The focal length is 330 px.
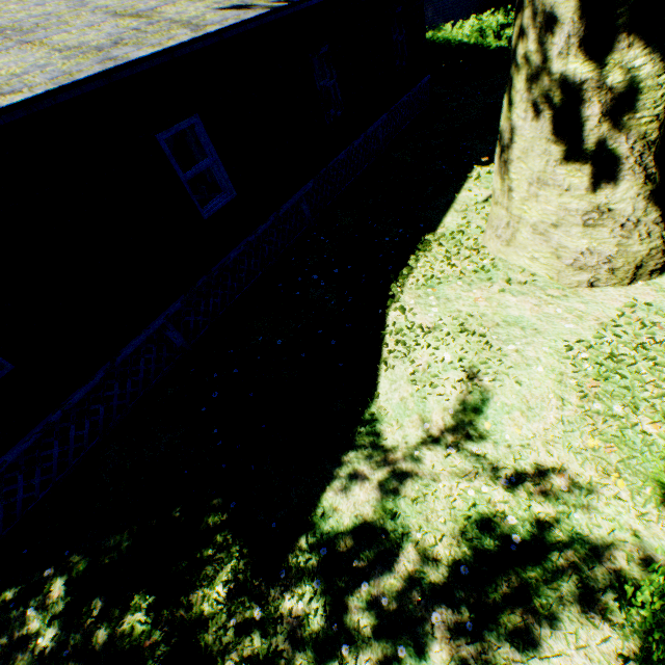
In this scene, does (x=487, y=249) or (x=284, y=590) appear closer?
(x=284, y=590)

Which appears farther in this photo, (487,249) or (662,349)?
(487,249)

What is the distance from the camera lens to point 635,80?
3.62 m

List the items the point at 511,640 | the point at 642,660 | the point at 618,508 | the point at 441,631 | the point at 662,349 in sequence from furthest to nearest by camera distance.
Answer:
the point at 662,349 → the point at 618,508 → the point at 441,631 → the point at 511,640 → the point at 642,660

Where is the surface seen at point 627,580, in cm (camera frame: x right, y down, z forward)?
(263, 222, 297)

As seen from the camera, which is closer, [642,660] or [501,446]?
[642,660]

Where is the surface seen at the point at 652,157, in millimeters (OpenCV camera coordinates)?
(3812, -2089, 3967)

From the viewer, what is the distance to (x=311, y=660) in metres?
3.20

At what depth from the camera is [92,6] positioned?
18.5 ft

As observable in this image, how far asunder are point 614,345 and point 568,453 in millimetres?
1454

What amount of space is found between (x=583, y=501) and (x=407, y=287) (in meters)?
3.74

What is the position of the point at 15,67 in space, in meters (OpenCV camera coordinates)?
(-3.78, -3.16, 3.96)

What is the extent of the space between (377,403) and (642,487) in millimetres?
2948

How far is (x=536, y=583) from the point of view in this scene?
122 inches

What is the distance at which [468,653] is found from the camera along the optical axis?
2939 mm

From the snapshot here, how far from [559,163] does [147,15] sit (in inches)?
265

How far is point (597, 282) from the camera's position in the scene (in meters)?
4.66

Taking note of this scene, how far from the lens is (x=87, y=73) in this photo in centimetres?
387

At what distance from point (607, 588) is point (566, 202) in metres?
4.38

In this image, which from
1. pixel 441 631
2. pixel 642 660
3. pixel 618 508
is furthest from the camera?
pixel 618 508

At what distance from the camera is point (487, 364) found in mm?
4348

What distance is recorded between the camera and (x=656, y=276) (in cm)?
451

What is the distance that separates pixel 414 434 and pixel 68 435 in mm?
5681
